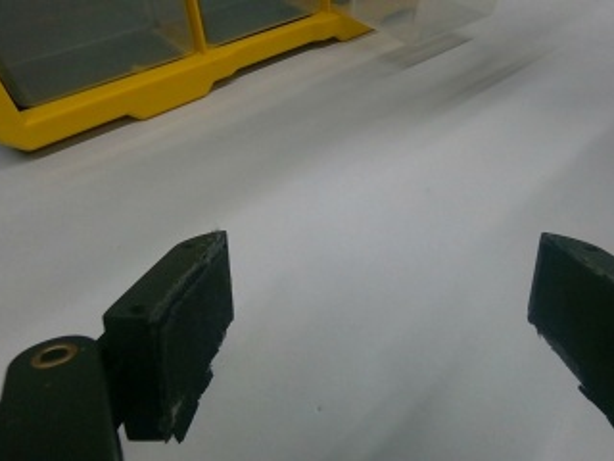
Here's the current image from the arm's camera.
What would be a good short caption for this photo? Open gripper above a white surface
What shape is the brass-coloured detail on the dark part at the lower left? It is a ring, which looks oval from this angle.
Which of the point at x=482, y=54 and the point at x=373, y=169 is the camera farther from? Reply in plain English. Of the point at x=482, y=54 and the point at x=373, y=169, the camera is farther from the point at x=482, y=54.
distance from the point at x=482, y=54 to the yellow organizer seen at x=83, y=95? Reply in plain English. Measured in 3D, the distance from the point at x=482, y=54 to the yellow organizer seen at x=83, y=95 is 12.3 inches.
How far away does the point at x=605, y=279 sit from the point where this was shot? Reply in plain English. The estimated depth of the point at x=605, y=279 from the camera is 2.9 inches.
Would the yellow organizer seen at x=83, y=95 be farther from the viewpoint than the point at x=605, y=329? Yes.
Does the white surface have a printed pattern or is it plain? Plain, with soft shadows
